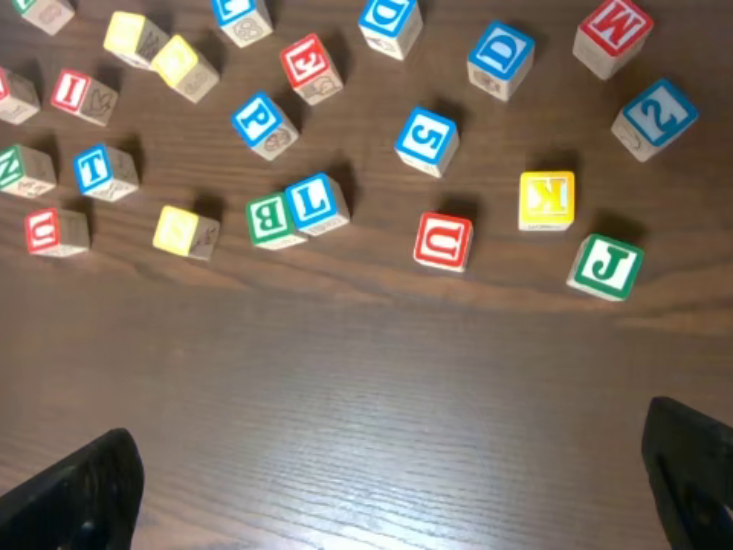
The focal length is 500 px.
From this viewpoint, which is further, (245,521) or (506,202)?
(245,521)

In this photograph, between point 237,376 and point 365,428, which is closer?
point 365,428

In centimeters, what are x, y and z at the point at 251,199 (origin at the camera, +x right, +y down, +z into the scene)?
(-8.5, -5.6, 36.9)

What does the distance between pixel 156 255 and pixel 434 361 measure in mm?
229

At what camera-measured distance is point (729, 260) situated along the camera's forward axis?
0.284m

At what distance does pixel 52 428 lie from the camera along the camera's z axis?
1.322ft

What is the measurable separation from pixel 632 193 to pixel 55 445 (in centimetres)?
46.6

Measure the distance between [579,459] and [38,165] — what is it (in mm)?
459

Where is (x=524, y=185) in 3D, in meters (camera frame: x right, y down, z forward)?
(0.093, -0.052, 0.289)

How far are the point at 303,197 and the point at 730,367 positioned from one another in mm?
276

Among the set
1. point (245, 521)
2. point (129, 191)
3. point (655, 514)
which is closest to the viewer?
point (655, 514)

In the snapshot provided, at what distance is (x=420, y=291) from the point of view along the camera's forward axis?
13.04 inches

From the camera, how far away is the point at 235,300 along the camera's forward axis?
36.7 cm

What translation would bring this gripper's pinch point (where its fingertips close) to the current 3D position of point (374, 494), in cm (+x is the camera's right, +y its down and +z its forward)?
(0.4, 11.2, 23.5)

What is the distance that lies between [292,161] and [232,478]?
234 millimetres

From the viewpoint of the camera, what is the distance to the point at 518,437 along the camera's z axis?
0.309 meters

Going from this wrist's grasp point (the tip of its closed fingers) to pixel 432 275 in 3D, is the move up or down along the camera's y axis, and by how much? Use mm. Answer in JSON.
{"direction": "up", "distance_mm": 34}

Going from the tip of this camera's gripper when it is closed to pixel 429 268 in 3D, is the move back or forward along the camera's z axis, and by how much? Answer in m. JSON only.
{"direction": "forward", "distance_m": 0.236}

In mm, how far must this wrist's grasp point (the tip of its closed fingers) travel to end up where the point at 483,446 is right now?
243

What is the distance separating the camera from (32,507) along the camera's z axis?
0.226ft

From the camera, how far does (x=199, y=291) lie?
0.376m

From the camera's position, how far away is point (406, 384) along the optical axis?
33.0 cm

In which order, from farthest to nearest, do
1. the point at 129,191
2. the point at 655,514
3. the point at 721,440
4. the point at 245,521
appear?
the point at 129,191
the point at 245,521
the point at 655,514
the point at 721,440

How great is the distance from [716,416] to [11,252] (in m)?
0.537

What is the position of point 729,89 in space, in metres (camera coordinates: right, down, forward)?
(0.218, -0.112, 0.291)

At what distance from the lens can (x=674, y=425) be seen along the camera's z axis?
0.083 meters

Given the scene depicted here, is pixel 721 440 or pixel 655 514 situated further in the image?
pixel 655 514
